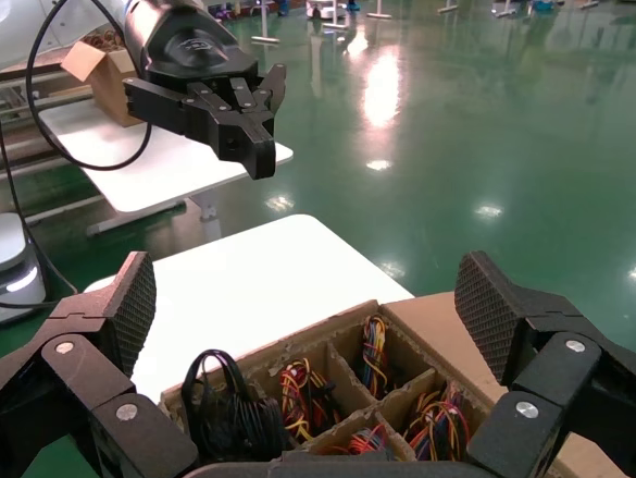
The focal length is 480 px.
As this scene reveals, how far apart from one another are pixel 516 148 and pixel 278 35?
379.8cm

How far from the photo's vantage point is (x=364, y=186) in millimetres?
2517

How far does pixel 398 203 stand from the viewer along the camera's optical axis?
2.37 metres

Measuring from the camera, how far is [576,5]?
6933 mm

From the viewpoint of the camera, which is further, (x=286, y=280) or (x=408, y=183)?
(x=408, y=183)

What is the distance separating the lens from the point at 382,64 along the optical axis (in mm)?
4504

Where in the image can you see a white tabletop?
(244, 280)

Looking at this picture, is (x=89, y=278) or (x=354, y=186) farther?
(x=354, y=186)

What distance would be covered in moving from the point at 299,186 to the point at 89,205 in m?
1.13

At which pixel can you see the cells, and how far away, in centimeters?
(332, 371), 48.3 centimeters

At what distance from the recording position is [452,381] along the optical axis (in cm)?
44.6

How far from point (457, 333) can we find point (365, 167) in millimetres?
2249

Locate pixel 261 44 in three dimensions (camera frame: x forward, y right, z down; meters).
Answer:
(5.299, -0.646, -2.195)

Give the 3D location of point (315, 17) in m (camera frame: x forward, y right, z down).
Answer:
(6.533, -0.043, -3.039)

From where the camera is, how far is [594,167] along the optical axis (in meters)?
2.70

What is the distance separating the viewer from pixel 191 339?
0.82 m

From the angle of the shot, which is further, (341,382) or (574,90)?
(574,90)

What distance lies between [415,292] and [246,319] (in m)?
1.08

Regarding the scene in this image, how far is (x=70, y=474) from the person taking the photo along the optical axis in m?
1.17
